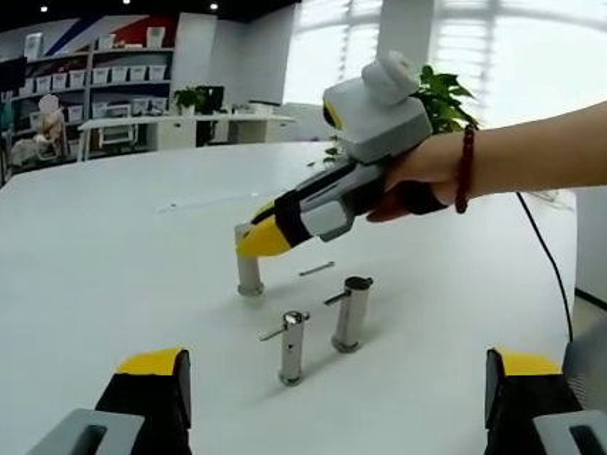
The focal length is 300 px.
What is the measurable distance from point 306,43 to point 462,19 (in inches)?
92.47

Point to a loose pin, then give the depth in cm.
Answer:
(313, 270), 35.3 cm

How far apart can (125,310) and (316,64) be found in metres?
4.034

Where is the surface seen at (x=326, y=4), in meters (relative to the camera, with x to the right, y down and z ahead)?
(0.230, -3.004, 3.247)

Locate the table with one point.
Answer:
(73, 303)

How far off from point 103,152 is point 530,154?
4.402 meters

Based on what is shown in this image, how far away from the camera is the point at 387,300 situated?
1.008 feet

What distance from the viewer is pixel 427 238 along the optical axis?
1.546 feet

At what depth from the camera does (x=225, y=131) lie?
4335 millimetres

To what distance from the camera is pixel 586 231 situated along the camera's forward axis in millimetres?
1464

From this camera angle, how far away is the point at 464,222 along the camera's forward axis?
55.7 centimetres

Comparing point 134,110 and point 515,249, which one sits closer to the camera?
point 515,249

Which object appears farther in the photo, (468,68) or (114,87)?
(114,87)

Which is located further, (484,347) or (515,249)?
(515,249)

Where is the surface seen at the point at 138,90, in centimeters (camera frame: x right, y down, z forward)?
(-281.5, -224.6, 410.3)

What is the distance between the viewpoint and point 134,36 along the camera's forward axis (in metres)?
3.832

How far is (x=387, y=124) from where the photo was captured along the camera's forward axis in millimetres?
197

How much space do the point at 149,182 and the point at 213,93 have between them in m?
3.322

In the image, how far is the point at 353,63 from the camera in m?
3.089
